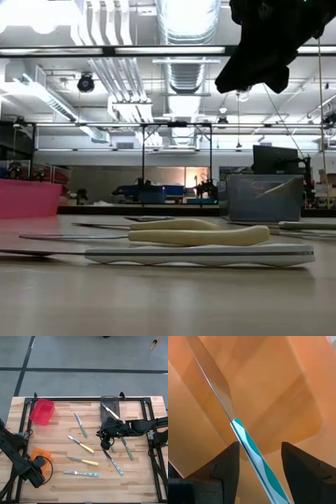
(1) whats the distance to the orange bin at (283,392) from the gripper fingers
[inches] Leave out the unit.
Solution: 3
